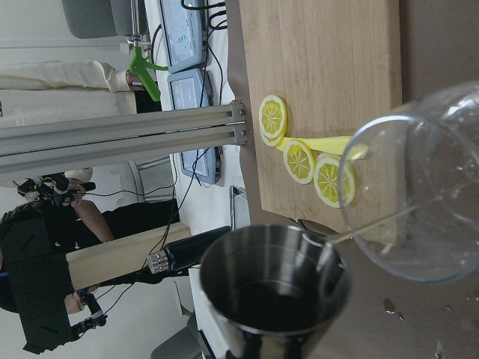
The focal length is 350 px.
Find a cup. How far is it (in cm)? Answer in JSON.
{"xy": [275, 282], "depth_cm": 18.7}
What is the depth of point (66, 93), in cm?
125.4
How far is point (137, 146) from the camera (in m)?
0.48
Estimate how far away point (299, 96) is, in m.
0.42
